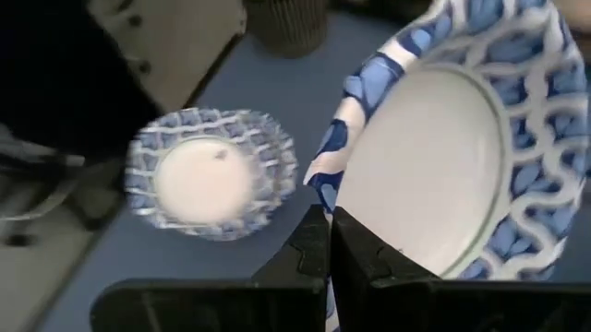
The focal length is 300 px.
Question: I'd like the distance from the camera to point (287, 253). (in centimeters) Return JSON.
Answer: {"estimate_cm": 7.0}

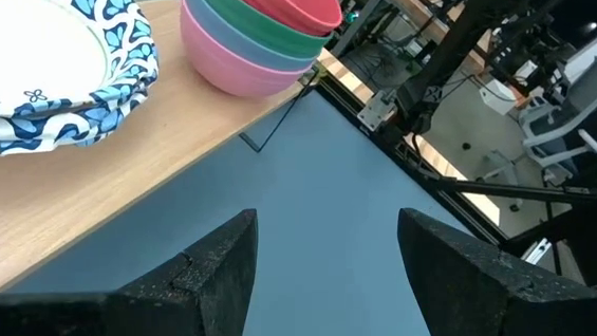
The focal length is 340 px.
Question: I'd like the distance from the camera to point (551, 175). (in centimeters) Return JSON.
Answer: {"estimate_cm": 311.2}

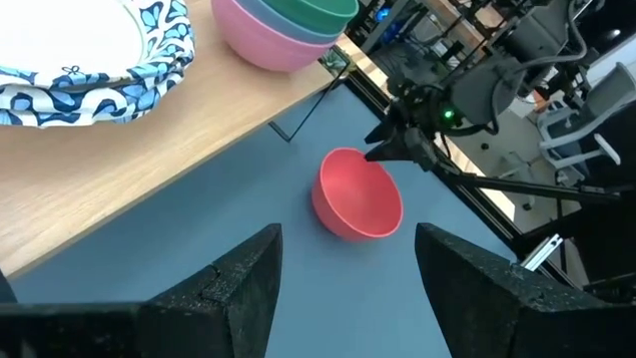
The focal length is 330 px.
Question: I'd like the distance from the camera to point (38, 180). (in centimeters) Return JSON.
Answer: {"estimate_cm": 20.5}

